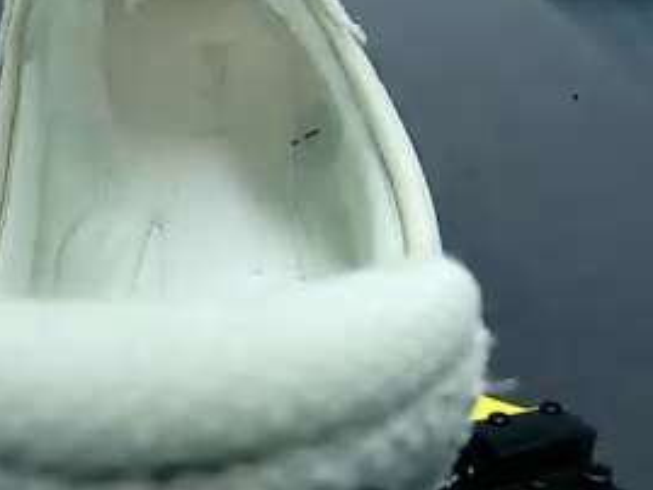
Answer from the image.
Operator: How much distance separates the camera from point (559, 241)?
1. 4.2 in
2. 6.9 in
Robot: 2.
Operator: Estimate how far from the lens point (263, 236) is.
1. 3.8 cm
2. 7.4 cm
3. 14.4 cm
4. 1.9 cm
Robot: 3.
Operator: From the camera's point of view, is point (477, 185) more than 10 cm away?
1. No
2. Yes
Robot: 2.
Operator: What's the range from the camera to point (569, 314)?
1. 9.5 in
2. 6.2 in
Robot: 2.
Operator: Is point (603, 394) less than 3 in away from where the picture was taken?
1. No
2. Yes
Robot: 1.
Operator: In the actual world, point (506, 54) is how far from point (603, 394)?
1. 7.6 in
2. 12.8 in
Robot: 1.
